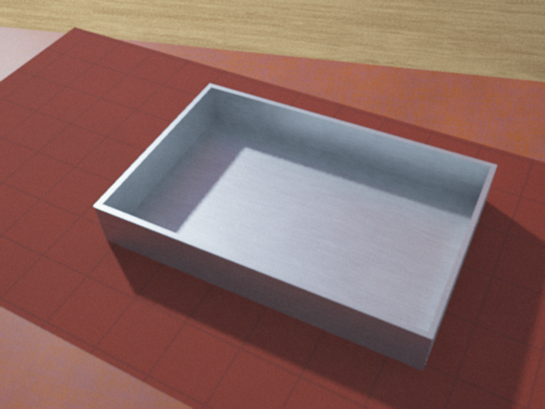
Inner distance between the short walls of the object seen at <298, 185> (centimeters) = 17 cm
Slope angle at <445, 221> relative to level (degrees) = 0 degrees
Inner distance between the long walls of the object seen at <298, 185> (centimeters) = 11 cm
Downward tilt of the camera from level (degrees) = 47 degrees
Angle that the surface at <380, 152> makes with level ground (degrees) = 90 degrees
